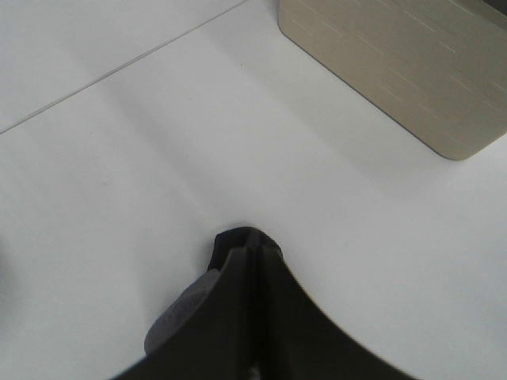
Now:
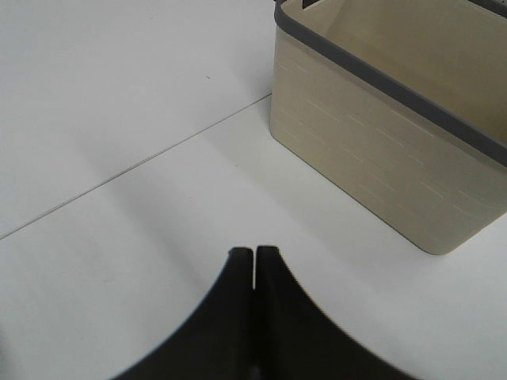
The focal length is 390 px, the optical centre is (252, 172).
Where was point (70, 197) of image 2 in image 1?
[62, 95]
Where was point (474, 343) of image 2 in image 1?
[488, 248]
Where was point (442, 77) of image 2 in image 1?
out of view
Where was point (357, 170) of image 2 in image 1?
[377, 66]
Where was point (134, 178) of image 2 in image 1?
[129, 76]
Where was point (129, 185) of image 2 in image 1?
[124, 84]
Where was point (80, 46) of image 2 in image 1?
out of view
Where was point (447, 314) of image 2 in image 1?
[461, 219]
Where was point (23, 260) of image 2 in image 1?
[16, 159]
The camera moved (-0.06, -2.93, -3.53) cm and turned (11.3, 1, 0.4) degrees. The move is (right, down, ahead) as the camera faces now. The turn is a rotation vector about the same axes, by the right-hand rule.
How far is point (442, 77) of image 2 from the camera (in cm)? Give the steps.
Match in image 1: out of view, so can't triangulate
Estimated depth: about 60.3 cm
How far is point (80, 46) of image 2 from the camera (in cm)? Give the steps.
Match in image 1: out of view, so can't triangulate
Estimated depth: about 72.5 cm
